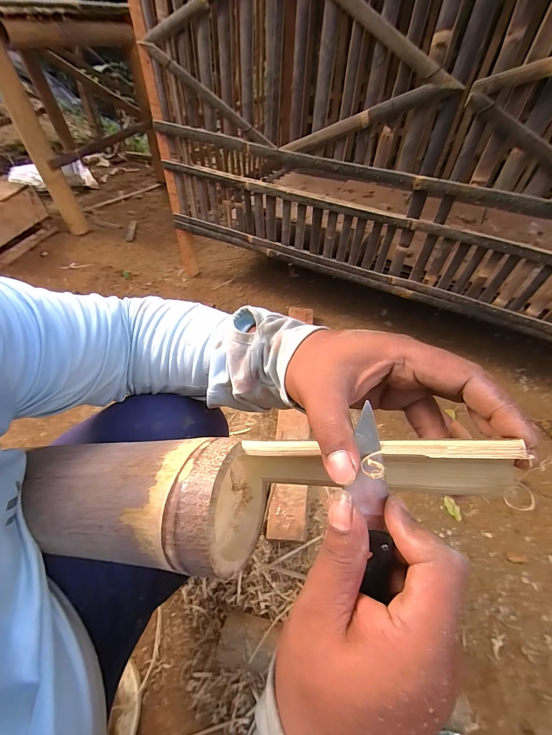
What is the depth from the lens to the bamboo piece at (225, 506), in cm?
19.6
